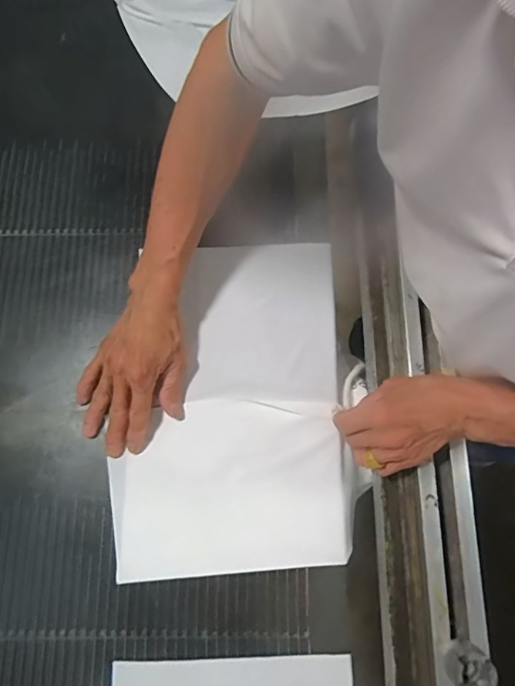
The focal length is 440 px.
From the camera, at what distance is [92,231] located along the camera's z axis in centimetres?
52.8

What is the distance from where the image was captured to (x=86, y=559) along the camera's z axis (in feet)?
1.444

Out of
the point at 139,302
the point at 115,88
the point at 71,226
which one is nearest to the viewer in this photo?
the point at 139,302

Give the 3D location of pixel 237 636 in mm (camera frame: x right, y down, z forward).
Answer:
(-19, 286, 424)

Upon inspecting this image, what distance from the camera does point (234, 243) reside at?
524 millimetres

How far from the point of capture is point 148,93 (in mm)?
611

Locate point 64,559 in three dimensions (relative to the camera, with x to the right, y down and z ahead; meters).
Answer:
(-0.196, 0.219, 0.441)

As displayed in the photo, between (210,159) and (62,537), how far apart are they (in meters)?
0.403

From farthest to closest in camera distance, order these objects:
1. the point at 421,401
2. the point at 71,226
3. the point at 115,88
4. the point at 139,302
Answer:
1. the point at 115,88
2. the point at 71,226
3. the point at 139,302
4. the point at 421,401

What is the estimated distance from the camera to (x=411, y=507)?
1.474 feet

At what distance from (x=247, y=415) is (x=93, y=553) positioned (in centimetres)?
20.8

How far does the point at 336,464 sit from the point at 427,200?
28.3 cm

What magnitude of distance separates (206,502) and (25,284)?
1.073 ft

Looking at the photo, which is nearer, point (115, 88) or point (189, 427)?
point (189, 427)

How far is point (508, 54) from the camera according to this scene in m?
0.193

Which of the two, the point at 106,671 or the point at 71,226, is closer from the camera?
the point at 106,671

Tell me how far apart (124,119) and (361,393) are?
1.551ft

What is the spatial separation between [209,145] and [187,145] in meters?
0.019

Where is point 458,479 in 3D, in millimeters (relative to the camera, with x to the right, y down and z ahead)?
(201, 137, 436)

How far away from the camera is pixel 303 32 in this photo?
27.4 cm

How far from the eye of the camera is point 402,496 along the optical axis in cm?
45.5

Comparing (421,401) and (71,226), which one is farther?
(71,226)

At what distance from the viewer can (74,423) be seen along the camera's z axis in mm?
473
